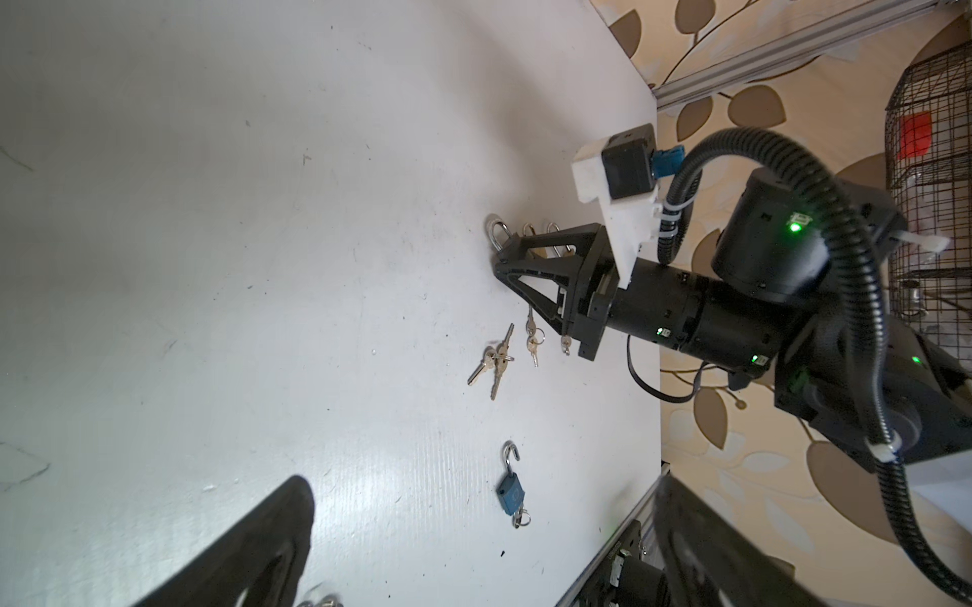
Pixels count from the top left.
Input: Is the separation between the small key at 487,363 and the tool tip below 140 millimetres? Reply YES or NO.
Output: NO.
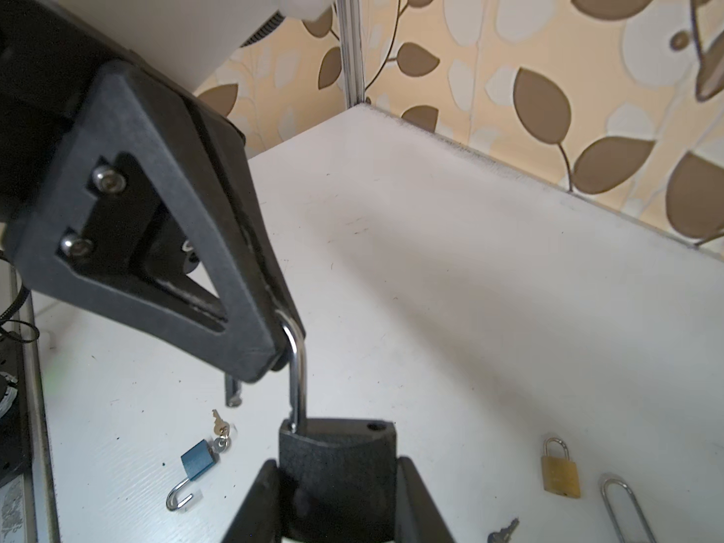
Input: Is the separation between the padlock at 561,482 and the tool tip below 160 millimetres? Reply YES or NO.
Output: NO.
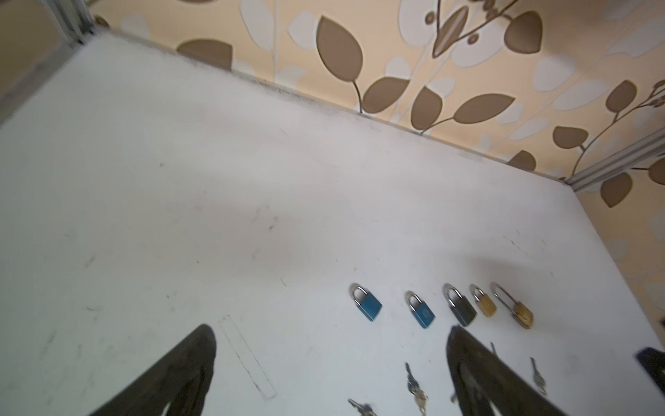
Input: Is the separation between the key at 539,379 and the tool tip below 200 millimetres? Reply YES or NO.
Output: NO.
